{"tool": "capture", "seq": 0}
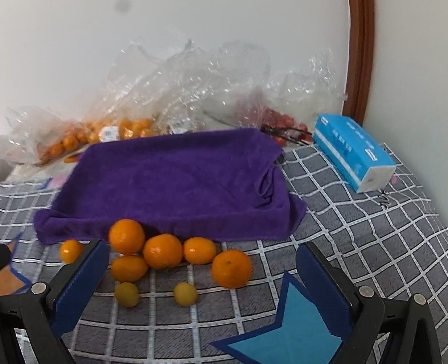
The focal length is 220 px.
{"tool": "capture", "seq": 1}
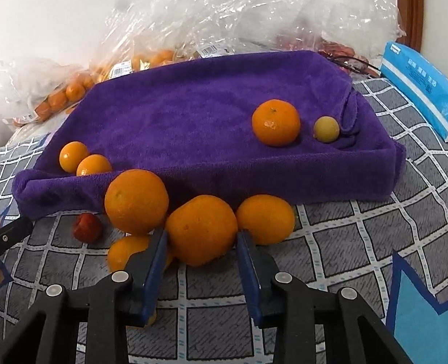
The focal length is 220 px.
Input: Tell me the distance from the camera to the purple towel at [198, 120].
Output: 0.228 meters
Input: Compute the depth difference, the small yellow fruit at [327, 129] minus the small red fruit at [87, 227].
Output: 0.033 meters
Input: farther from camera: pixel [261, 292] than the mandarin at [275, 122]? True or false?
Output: False
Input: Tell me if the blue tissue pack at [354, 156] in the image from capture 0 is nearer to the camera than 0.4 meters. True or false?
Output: True
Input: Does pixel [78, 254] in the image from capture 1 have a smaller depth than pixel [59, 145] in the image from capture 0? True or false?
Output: True
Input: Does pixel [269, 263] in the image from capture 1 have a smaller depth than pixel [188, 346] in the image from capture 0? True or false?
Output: True
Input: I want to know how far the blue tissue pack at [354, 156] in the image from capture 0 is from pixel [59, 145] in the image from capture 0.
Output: 0.602 meters
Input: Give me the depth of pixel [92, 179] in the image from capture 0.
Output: 0.344 meters
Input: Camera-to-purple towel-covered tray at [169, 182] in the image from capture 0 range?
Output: 0.345 meters
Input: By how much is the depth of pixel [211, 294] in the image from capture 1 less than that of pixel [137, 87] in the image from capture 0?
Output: 0.303 meters
